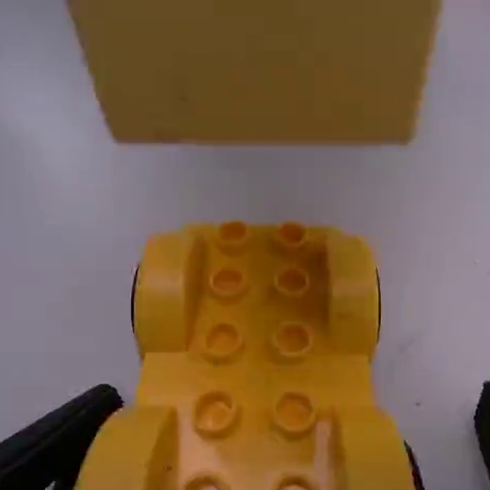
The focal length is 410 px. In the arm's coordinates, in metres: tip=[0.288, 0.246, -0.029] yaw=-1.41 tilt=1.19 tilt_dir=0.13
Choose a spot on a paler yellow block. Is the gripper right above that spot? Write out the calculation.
Paler yellow block: pixel (256, 319)
Where the gripper would land: (301, 407)
Offset right in the picture ≈ -0.011 m
Offset up in the picture ≈ 0.015 m
Picture right, in the arm's axes = (cos(yaw), sin(yaw)) = (cos(-1.41), sin(-1.41)) = (0.160, -0.987)
Picture up, in the arm's axes = (-sin(yaw), cos(yaw)) = (0.987, 0.160)
Move = offset right * picture right + offset up * picture up = -0.011 * (0.160, -0.987) + 0.015 * (0.987, 0.160) = (0.013, 0.013) m
Target = tip + move = (0.288, 0.246) + (0.013, 0.013) = (0.301, 0.259) m
Distance to move = sqrt(0.013^2 + 0.013^2) = 0.018 m
Lined up (within 0.02 m)? 0.018 < 0.02, so yes
